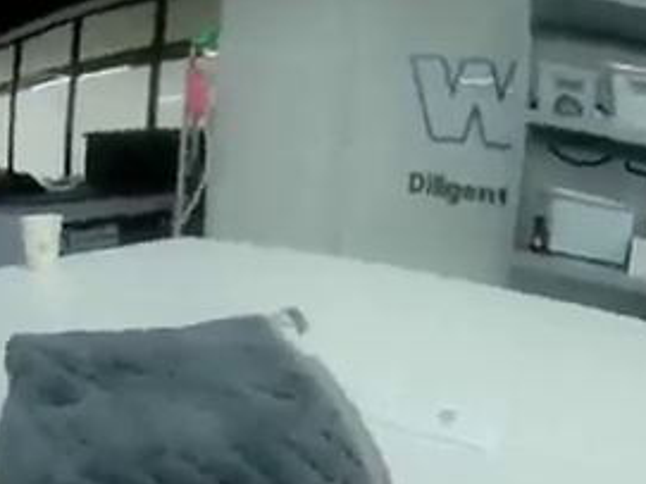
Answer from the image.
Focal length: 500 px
Compute the depth of the surface at (463,296) in camera coordinates. Give it in centimetres. Format: JSON
Answer:
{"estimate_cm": 80.8}
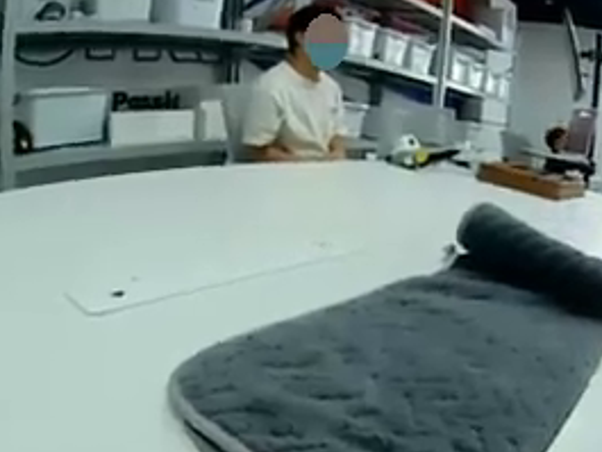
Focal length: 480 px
Compute the depth of the surface at (266,253) in camera coordinates. Give it in centimetres. Format: JSON
Answer:
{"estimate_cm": 47.3}
